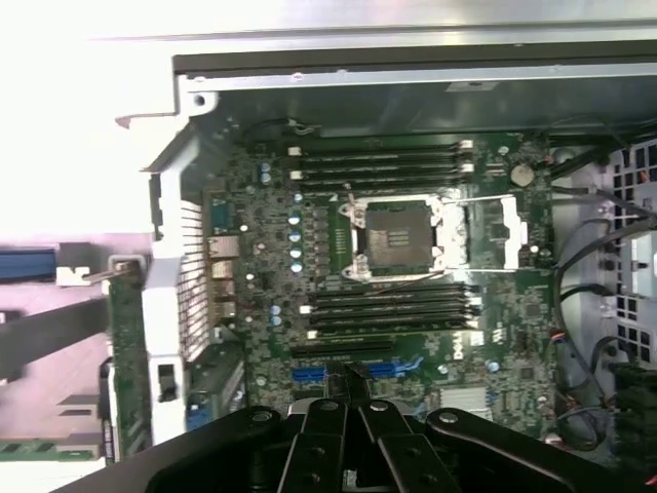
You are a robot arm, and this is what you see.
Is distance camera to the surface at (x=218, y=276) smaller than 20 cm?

No.

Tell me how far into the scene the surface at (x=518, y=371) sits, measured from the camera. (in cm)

About 36.8 cm.

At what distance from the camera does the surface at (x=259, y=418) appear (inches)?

About 3.9 in.

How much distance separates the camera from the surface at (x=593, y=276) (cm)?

About 38.5 cm.

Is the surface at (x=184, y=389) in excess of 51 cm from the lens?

No.

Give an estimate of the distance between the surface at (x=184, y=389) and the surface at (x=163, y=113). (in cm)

About 14.4 cm.

